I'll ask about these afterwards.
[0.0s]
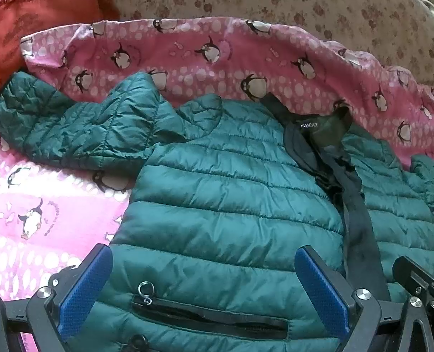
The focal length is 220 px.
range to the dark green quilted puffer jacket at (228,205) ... 20 cm
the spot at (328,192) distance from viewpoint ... 23 cm
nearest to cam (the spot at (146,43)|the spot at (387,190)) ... the spot at (387,190)
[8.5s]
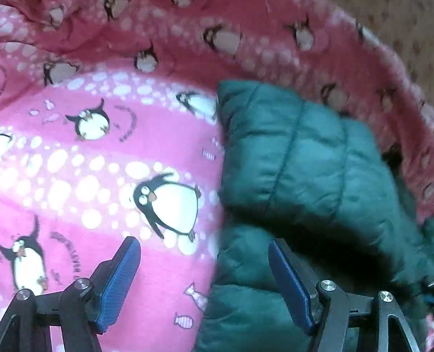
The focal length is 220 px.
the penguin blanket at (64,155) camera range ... 15 cm
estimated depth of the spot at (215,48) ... 26 cm
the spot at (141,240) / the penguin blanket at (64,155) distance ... 10 cm
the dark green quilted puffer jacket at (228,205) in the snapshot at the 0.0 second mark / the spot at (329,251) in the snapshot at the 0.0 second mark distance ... 10 cm
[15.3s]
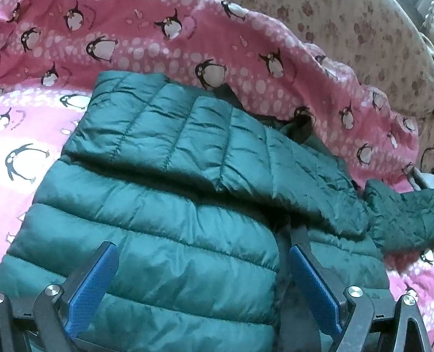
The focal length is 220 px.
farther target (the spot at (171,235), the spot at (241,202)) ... the spot at (241,202)
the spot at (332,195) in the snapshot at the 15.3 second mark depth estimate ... 27 cm
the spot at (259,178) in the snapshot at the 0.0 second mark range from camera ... 23 cm
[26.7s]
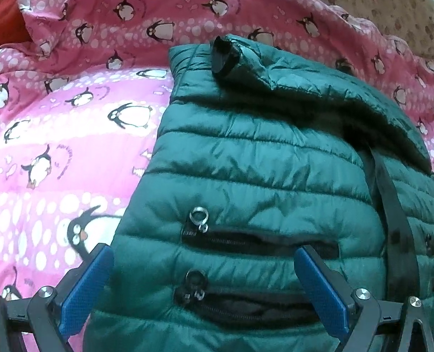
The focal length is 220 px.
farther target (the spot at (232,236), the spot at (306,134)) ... the spot at (306,134)
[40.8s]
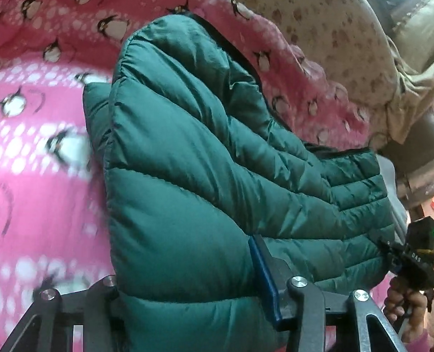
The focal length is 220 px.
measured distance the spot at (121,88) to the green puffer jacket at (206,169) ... 6 cm
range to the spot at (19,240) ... 11 cm
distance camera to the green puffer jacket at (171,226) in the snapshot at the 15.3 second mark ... 16 cm
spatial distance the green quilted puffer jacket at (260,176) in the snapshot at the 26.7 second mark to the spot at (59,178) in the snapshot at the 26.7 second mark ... 17 cm
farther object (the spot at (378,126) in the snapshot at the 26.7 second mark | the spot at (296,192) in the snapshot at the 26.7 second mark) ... the spot at (378,126) in the snapshot at the 26.7 second mark
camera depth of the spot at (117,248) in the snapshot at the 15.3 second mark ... 13 cm
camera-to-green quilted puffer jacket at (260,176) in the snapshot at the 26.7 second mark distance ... 17 cm
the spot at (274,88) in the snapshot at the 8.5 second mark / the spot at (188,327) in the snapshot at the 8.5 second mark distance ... 24 cm
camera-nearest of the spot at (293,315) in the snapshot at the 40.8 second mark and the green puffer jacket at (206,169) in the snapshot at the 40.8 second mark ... the spot at (293,315) in the snapshot at the 40.8 second mark
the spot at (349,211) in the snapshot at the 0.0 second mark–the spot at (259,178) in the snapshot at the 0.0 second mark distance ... 11 cm
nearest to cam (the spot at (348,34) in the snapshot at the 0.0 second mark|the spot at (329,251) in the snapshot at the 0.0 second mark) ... the spot at (329,251) in the snapshot at the 0.0 second mark
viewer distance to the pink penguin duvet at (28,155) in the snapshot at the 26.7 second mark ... 18 cm
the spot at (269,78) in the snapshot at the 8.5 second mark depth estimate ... 28 cm
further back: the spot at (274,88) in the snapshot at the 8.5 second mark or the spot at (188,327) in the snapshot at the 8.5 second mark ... the spot at (274,88) in the snapshot at the 8.5 second mark
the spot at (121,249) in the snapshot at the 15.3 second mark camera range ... 13 cm
